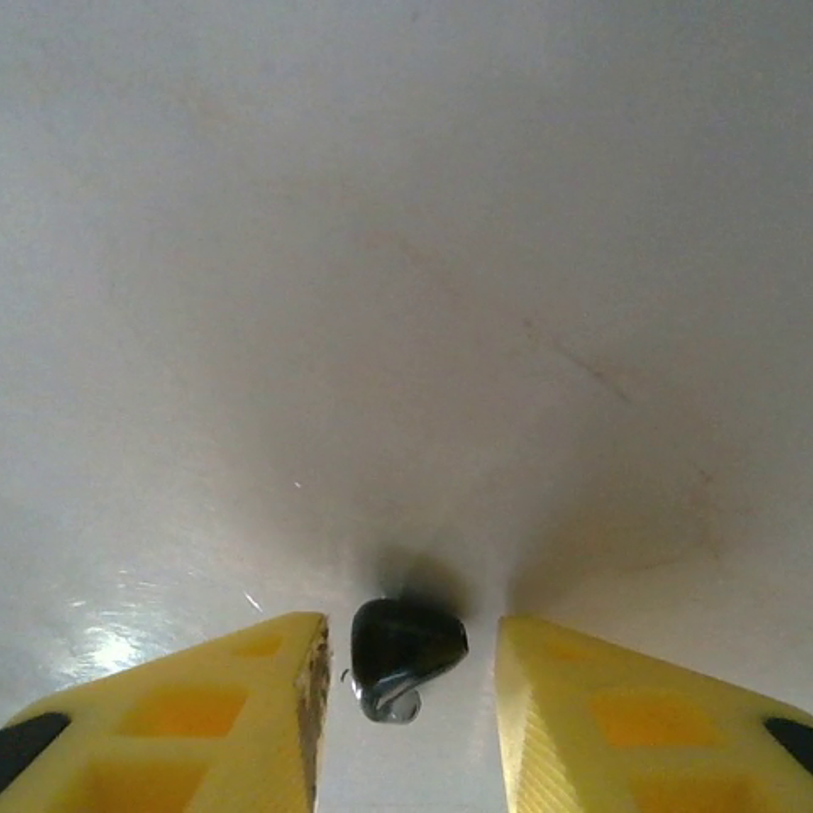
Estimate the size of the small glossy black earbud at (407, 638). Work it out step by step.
Physical size ≈ 1.7 cm
Endpoints: (357, 699), (436, 603)
Apparent size = √((436 - 357)² + (699 - 603)²) = 124 px
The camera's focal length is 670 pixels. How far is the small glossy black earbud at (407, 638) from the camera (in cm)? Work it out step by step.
Distance = focal length × physical size / apparent size = 670 × 1.7 / 124 = 9.2 cm
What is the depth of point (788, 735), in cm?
6.0
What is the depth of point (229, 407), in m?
0.084
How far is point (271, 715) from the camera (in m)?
0.064
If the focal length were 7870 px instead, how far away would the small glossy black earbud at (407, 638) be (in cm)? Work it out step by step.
Distance = focal length × physical size / apparent size = 7870 × 1.7 / 124 = 107.9 cm
